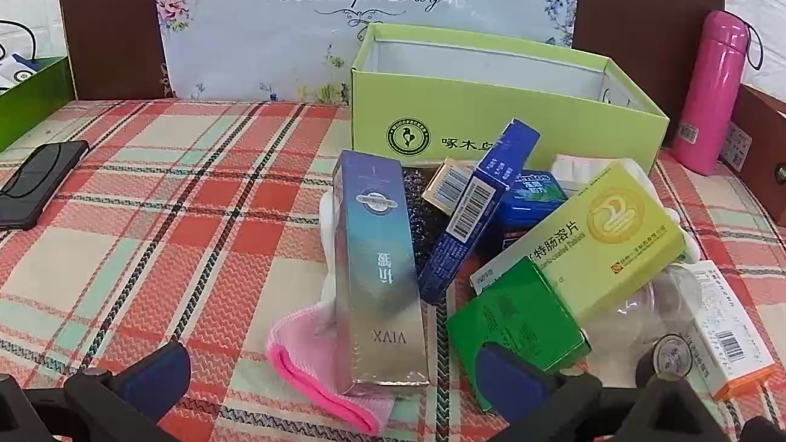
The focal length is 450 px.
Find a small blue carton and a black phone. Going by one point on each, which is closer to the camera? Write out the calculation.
Small blue carton: pixel (496, 173), depth ~ 18.7 cm
Black phone: pixel (18, 202), depth ~ 34.0 cm
Depths: 18.7 < 34.0
Closer to the camera: small blue carton
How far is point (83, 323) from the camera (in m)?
0.25
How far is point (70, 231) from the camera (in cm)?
32.4
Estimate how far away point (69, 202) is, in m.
0.35
